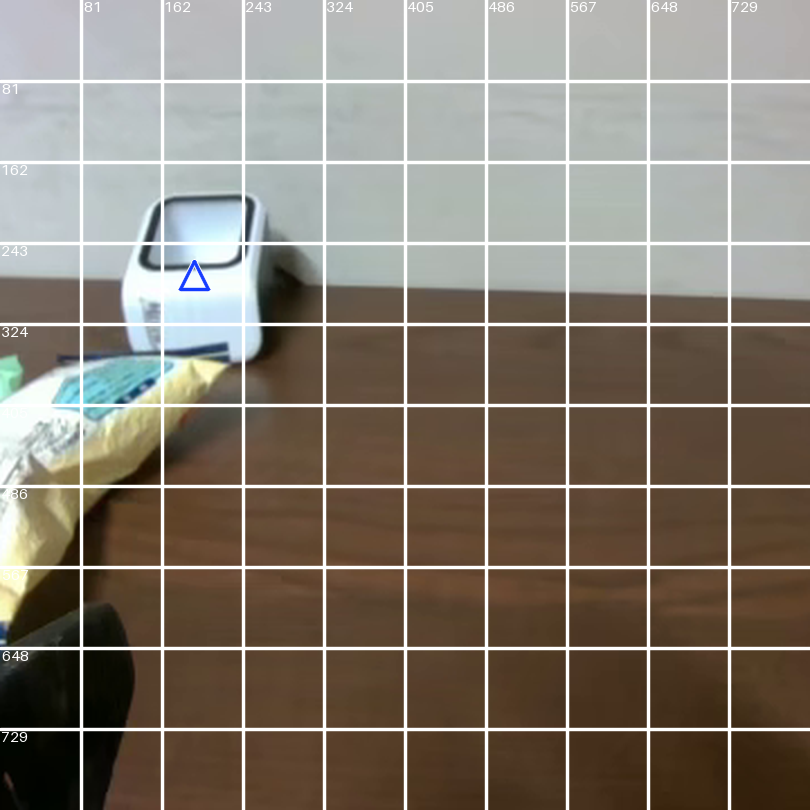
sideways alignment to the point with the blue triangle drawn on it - Left by 19.2 cm.
